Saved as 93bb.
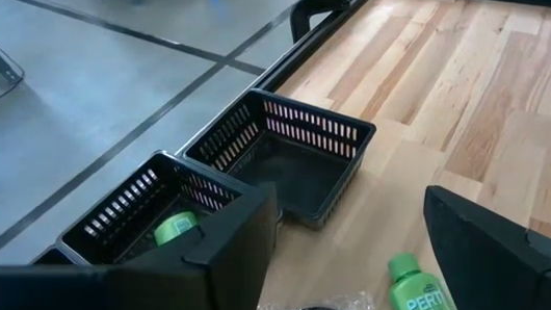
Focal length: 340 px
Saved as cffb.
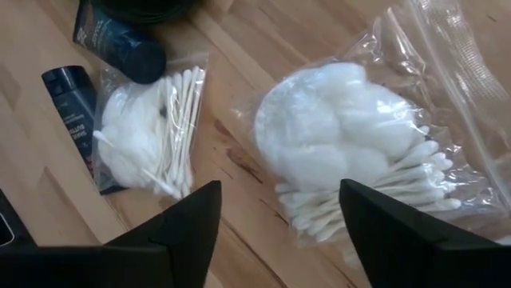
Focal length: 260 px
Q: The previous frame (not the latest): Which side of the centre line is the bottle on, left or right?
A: right
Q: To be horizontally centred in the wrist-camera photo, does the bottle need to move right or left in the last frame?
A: right
